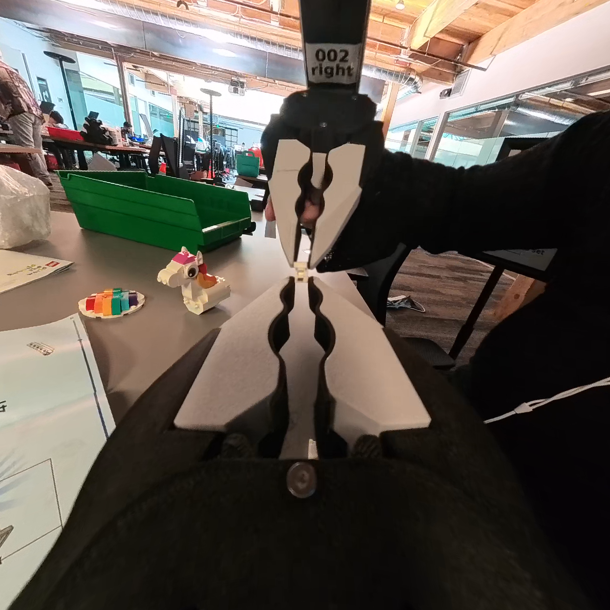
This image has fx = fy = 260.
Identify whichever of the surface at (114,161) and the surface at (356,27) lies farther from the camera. The surface at (114,161).
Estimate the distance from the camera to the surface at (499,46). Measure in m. 3.94m.
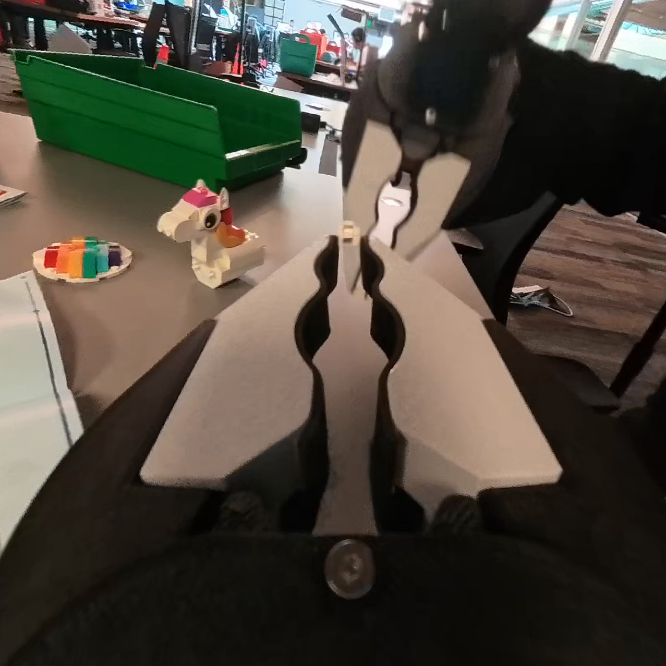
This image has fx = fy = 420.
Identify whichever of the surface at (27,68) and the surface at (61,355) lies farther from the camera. The surface at (27,68).
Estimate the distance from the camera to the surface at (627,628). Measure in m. 0.05m.
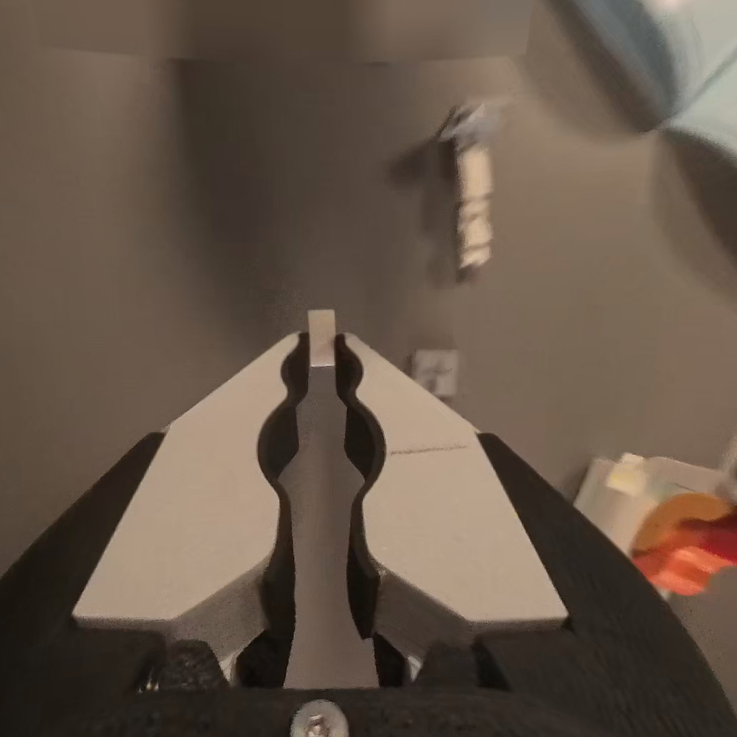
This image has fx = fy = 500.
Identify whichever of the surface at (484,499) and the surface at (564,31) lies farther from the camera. The surface at (564,31).
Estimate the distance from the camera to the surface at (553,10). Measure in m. 0.19m.
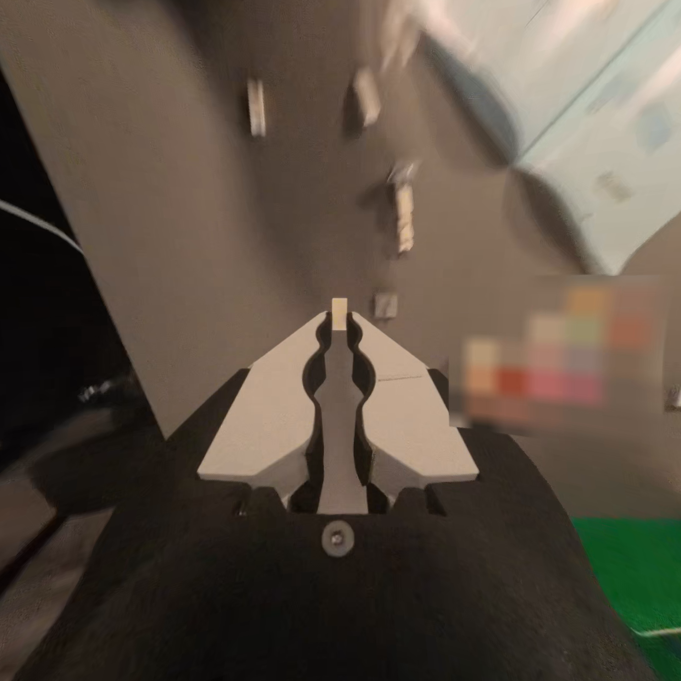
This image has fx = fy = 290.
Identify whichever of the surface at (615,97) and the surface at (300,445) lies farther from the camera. The surface at (615,97).
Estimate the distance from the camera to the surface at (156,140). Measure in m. 0.17m.
